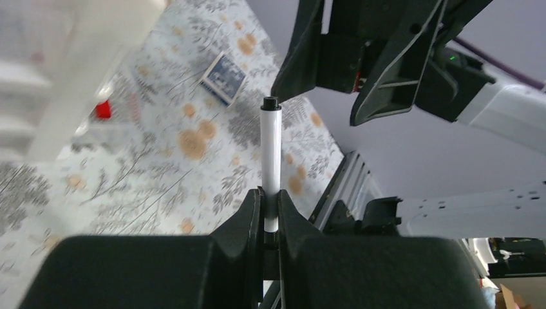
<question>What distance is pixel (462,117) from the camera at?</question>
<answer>30.1cm.</answer>
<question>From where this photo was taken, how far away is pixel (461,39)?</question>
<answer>55.5cm.</answer>
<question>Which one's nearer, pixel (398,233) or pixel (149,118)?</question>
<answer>Pixel (149,118).</answer>
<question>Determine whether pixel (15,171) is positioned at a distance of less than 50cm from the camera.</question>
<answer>Yes.</answer>
